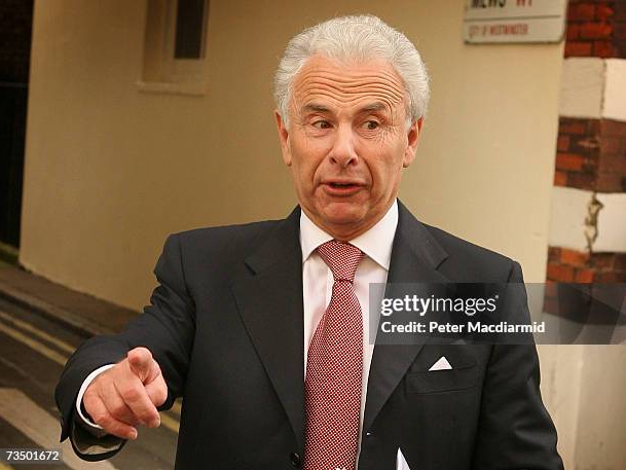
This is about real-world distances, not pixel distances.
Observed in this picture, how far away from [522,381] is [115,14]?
30.6 ft

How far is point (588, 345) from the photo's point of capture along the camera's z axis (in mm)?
6114

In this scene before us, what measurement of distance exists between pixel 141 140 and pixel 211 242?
822 cm

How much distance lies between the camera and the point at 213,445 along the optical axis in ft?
7.70

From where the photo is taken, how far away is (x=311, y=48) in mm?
2367

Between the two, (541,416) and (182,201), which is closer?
(541,416)

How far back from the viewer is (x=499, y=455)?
231 cm

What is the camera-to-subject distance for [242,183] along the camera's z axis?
30.3 ft

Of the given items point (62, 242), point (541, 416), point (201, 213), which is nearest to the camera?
point (541, 416)

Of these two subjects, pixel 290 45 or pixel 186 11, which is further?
pixel 186 11

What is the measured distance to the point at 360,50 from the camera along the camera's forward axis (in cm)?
233

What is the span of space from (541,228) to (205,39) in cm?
481

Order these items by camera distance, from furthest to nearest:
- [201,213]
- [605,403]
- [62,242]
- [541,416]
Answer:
[62,242], [201,213], [605,403], [541,416]

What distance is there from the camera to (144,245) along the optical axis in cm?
1060

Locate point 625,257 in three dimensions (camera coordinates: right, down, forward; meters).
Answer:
(1.63, 0.12, 6.04)

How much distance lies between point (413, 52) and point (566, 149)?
3.79m

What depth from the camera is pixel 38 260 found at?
13.1 meters

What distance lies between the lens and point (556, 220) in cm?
611

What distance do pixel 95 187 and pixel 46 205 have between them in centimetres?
148

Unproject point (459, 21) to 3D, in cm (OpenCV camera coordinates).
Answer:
(85, -124, 672)

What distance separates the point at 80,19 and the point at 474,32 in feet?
20.4

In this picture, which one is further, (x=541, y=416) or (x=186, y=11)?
(x=186, y=11)

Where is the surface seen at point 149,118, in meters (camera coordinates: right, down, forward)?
(-1.47, -1.05, 10.47)
